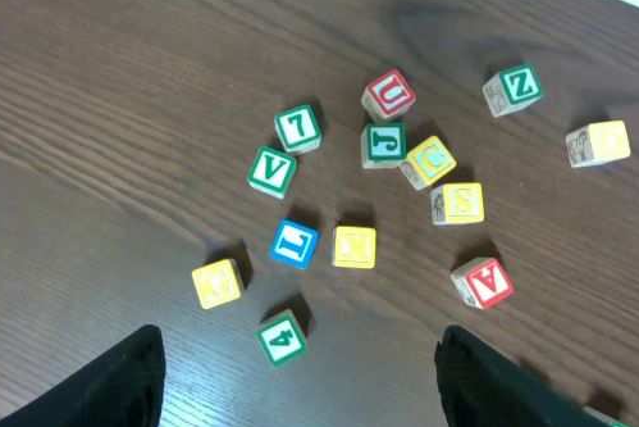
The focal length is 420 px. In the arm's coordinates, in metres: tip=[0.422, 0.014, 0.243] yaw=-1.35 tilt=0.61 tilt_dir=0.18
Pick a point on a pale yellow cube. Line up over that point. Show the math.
Pale yellow cube: at (457, 208)
Spot straight below the gripper: (285, 289)
Error right in the picture ≈ 0.132 m
Error up in the picture ≈ 0.064 m
Picture right, in the arm's axes = (cos(yaw), sin(yaw)) = (cos(-1.35), sin(-1.35)) = (0.219, -0.976)
Picture up, in the arm's axes = (-sin(yaw), cos(yaw)) = (0.976, 0.219)
Move = error right * picture right + error up * picture up = 0.132 * (0.219, -0.976) + 0.064 * (0.976, 0.219) = (0.091, -0.115) m
Goal = tip + move = (0.422, 0.014) + (0.091, -0.115) = (0.513, -0.101) m
Distance to move = sqrt(0.091^2 + (-0.115)^2) = 0.147 m
Lined up before the move (within 0.02 m)? 0.147 >= 0.02, so no
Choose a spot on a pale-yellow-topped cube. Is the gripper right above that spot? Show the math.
Pale-yellow-topped cube: at (219, 285)
Spot straight below the gripper: (285, 289)
Error right in the picture ≈ -0.049 m
Error up in the picture ≈ 0.004 m
Picture right, in the arm's axes = (cos(yaw), sin(yaw)) = (cos(-1.35), sin(-1.35)) = (0.219, -0.976)
Picture up, in the arm's axes = (-sin(yaw), cos(yaw)) = (0.976, 0.219)
Move = error right * picture right + error up * picture up = -0.049 * (0.219, -0.976) + 0.004 * (0.976, 0.219) = (-0.007, 0.049) m
Goal = tip + move = (0.422, 0.014) + (-0.007, 0.049) = (0.415, 0.063) m
Distance to move = sqrt((-0.007)^2 + 0.049^2) = 0.049 m
Lined up (within 0.02 m)? 0.049 >= 0.02, so no
